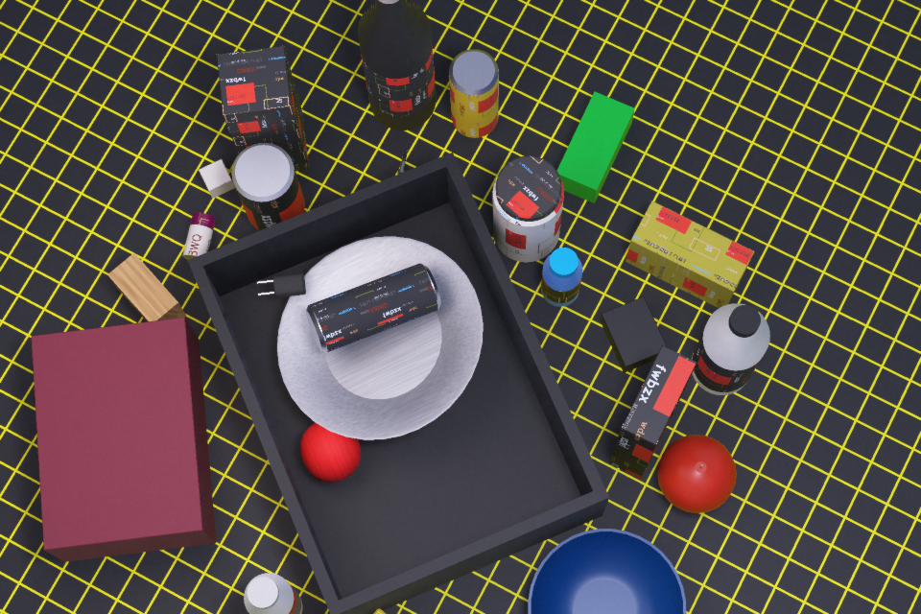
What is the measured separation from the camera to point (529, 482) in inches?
75.13

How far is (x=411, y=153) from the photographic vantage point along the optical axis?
6.606 feet

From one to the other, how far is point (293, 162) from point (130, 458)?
0.381m

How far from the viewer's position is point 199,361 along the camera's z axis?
6.358ft

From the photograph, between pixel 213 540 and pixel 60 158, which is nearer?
pixel 213 540

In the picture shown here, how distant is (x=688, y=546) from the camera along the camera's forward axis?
1890 mm

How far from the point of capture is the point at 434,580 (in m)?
1.825

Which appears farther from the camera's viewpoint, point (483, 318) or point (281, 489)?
point (483, 318)

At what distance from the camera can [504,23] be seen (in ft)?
6.738

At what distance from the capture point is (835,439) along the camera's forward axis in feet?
6.292

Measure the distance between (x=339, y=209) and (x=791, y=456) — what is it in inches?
21.68

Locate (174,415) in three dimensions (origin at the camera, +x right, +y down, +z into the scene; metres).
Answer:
(-0.295, 0.112, 1.841)

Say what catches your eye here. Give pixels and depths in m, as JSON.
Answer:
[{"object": "block", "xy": [595, 146], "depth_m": 1.964}, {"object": "plug", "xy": [287, 285], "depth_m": 1.901}]

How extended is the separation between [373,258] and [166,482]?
0.325 m

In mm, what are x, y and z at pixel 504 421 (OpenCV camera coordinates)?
(47, 124, 1926)

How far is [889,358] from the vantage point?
76.40 inches

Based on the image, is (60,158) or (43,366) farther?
(60,158)

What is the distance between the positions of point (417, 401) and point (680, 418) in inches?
11.43
